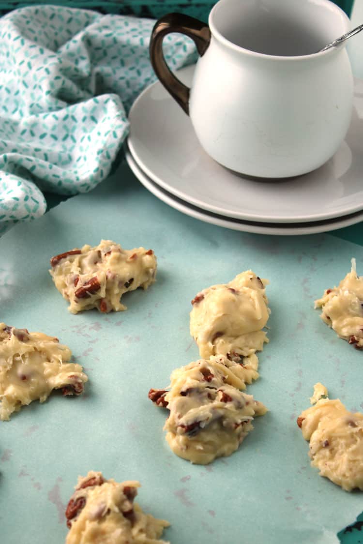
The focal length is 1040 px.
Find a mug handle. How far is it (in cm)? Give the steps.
Location: (158, 57)
Edges: (179, 105), (180, 13)
Size in the image = sqrt((180 - 179)**2 + (105 - 13)**2) = 92 px
Real size ~ 5.3 cm
Distance = focal length * real size / size in the image = 1040 * 5.3 / 92 = 59.9 cm
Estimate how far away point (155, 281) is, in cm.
58.6
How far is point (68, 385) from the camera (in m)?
0.521
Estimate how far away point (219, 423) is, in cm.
50.0
